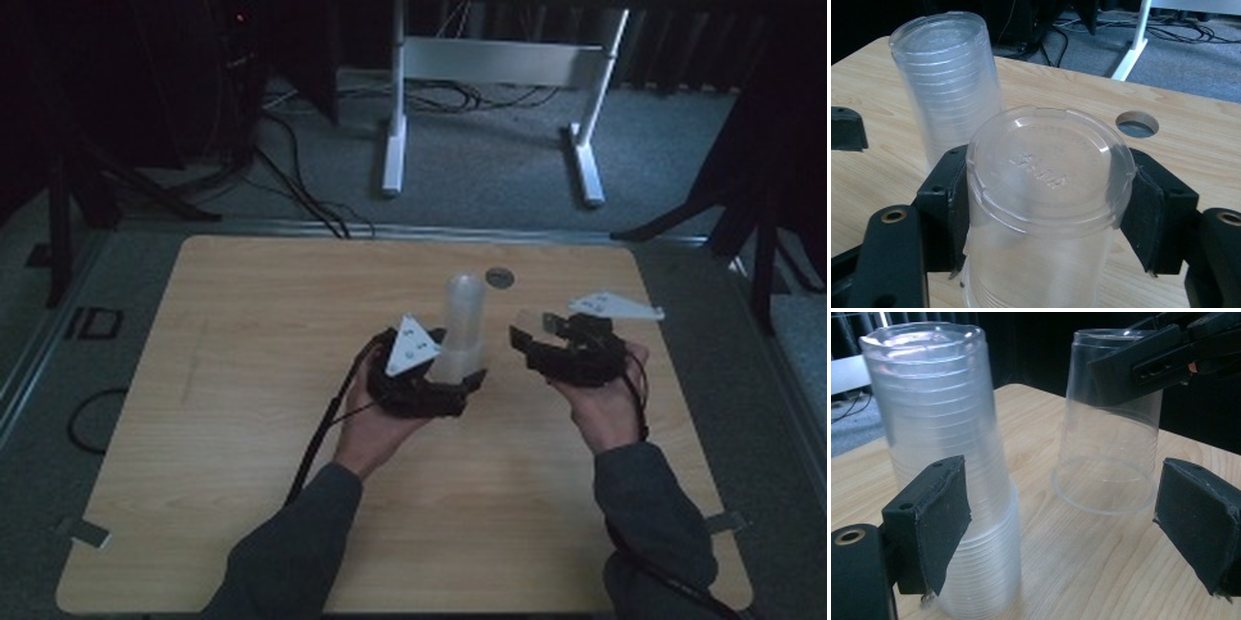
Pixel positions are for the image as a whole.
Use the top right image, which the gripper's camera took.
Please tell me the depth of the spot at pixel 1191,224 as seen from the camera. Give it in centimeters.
Close to 7.6 centimeters.
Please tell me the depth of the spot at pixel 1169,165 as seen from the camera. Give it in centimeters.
Close to 30.8 centimeters.
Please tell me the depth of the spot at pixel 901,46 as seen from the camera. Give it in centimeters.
Close to 12.7 centimeters.
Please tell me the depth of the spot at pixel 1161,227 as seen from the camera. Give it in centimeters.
Close to 7.6 centimeters.
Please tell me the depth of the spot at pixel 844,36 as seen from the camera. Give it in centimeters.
Close to 113.4 centimeters.
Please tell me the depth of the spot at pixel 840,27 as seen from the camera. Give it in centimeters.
Close to 110.8 centimeters.
